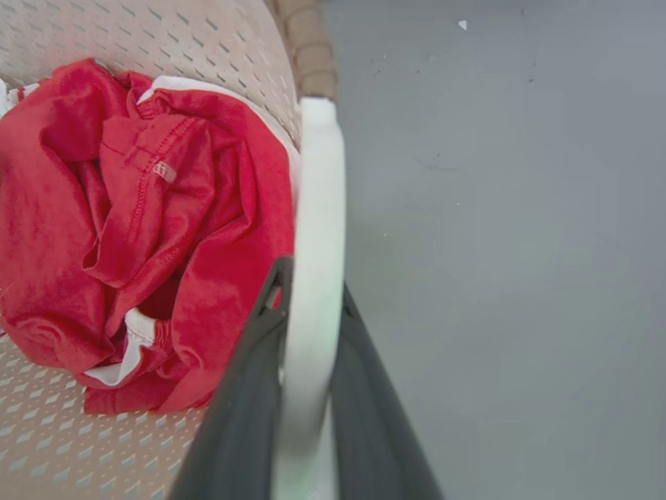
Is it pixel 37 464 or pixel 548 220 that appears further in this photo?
pixel 548 220

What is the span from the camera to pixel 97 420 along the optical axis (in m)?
0.188

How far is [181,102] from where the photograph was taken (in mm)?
200

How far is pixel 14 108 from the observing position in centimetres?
18.2

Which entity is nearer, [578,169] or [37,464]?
[37,464]

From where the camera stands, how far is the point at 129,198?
19.1 cm

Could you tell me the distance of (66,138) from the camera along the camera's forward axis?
186 millimetres

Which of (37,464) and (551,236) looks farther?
(551,236)

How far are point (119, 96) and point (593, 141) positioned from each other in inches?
12.37

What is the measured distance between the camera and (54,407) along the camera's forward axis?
18.6 centimetres

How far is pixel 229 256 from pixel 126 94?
0.125 m

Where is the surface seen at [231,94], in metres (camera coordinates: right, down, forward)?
(-0.063, -0.096, 0.202)

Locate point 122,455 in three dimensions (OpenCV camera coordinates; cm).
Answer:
(-11.4, 11.2, 17.1)

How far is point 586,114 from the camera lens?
0.784 feet

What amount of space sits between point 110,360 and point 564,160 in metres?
0.333

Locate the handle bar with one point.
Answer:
(320, 181)

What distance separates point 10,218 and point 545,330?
0.366m

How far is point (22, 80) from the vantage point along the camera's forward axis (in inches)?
8.49
